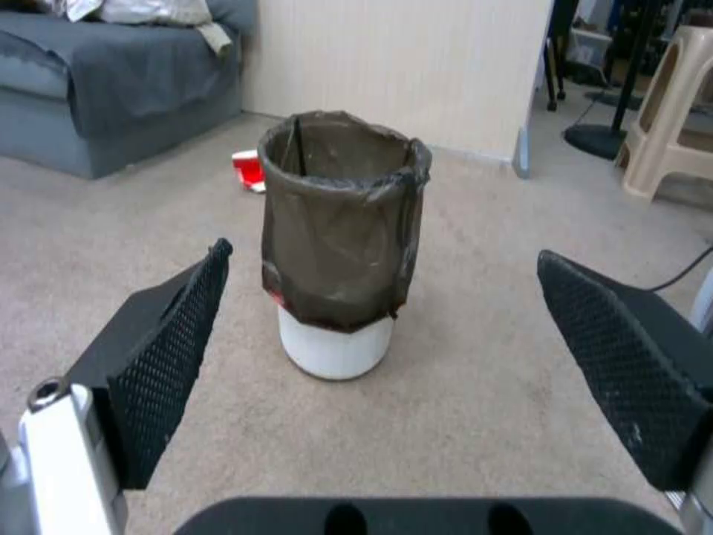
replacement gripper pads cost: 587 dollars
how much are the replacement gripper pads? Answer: the replacement gripper pads cost 587 dollars.
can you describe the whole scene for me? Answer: a small white bin with a dark bag over it stands on a light speckled floor, with a red and white item just behind it. two black gripper fingers reach in from the sides, and there's grey cushioned furniture at the back left and a beige plastic stool at the back right.
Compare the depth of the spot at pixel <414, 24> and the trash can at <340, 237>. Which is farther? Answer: Of the spot at pixel <414, 24> and the trash can at <340, 237>, the one sitting further away is the spot at pixel <414, 24>.
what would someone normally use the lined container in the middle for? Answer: it's normally used for collecting trash.
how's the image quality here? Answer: it's evenly lit and fairly clear, though a bit soft in the background.
